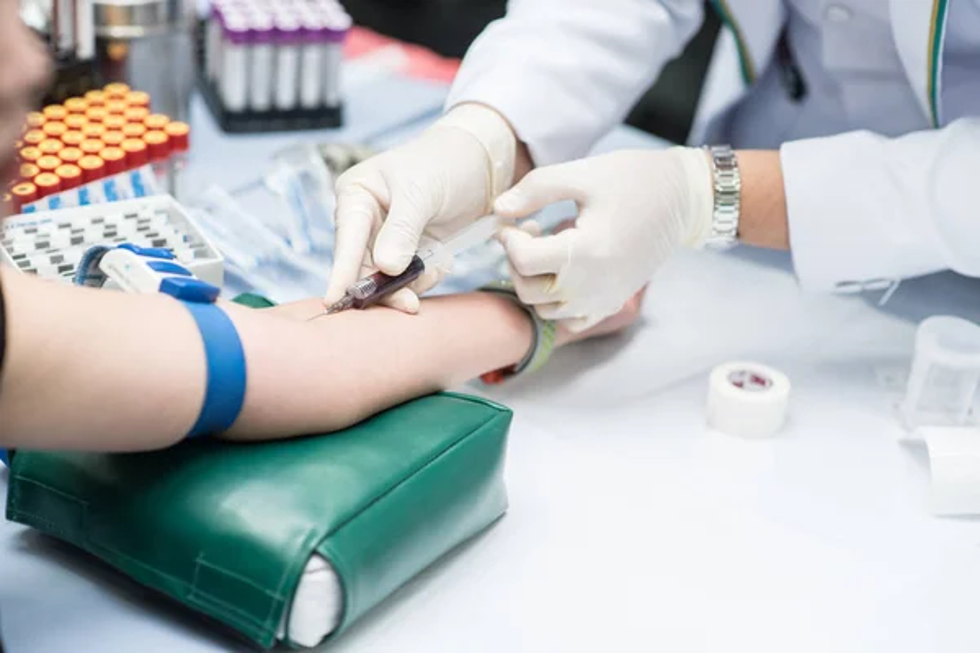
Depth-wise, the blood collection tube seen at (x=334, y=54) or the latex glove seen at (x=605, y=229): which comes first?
the latex glove
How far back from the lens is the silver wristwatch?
113.0 centimetres
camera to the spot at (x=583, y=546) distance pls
97.1 centimetres
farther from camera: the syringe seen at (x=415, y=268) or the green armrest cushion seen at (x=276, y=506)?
the syringe
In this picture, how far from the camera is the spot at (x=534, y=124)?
116.3 centimetres
